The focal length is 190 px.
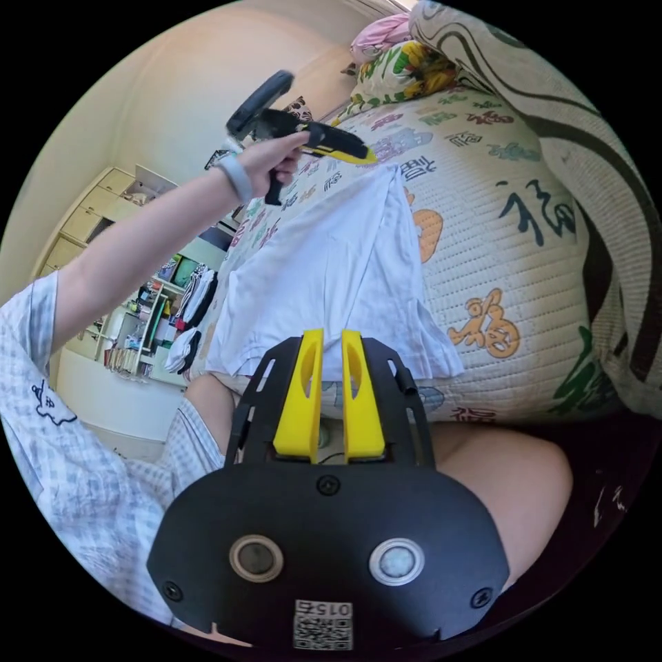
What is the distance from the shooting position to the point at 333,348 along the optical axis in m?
0.21

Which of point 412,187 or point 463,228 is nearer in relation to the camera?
point 463,228

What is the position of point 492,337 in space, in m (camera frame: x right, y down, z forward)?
(0.121, 0.001, 0.119)

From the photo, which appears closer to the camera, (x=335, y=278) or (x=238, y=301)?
(x=335, y=278)

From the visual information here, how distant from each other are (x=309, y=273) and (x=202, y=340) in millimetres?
675

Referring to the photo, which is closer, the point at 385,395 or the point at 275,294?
the point at 385,395

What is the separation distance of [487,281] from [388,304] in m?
0.09

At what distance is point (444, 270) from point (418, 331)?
65mm

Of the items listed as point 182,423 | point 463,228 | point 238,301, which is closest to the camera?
point 463,228

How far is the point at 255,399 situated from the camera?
7.5 centimetres

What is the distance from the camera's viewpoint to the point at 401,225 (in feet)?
0.63

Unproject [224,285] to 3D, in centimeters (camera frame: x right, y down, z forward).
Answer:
(-43.7, -20.2, 69.0)

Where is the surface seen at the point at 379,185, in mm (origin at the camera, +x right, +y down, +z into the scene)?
(72, -236, 246)

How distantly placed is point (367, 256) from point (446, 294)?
4.00 inches

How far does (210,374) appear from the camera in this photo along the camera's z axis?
49.3cm

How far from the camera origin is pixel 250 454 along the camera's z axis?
0.06 meters

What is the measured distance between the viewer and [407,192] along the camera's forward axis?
0.701 ft

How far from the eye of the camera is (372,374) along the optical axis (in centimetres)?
8.6

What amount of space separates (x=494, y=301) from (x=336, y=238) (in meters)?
0.21

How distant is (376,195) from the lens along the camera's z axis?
0.24 meters

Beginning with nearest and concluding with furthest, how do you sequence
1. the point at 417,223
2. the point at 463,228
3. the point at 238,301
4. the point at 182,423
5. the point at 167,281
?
the point at 463,228, the point at 417,223, the point at 182,423, the point at 238,301, the point at 167,281

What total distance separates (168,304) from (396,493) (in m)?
2.79

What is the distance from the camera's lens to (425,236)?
17.8 centimetres
